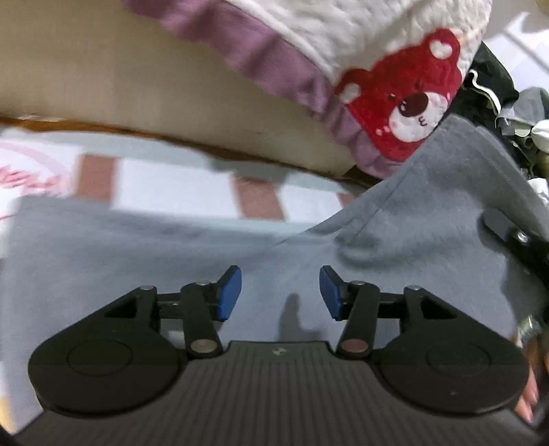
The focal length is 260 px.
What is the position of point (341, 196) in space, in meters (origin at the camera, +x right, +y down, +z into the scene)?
(0.110, -0.030, 0.424)

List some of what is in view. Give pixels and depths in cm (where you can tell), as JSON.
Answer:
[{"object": "quilted bear bedcover", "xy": [394, 89], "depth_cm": 30.3}, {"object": "grey garment", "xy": [394, 247]}, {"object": "patterned mat", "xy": [171, 187], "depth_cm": 25.0}]

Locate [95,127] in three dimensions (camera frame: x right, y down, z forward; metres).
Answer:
(-0.208, -0.100, 0.229)

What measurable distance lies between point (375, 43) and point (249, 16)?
13.8 centimetres

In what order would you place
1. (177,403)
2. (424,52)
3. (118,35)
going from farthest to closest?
(424,52) > (118,35) > (177,403)

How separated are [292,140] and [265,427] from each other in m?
0.352

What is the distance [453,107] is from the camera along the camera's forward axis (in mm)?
370

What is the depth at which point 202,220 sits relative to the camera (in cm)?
24.9

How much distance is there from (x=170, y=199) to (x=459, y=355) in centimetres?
25.3

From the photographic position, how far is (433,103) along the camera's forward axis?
31.3 cm

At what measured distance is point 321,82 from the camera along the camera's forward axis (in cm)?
22.2

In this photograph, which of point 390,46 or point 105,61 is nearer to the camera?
point 105,61

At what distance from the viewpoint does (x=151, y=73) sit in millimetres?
209

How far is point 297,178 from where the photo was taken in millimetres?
384

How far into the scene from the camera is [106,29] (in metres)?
0.147

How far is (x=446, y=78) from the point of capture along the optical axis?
282 mm

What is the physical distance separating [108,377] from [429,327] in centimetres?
8.9

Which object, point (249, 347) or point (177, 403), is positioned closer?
point (177, 403)
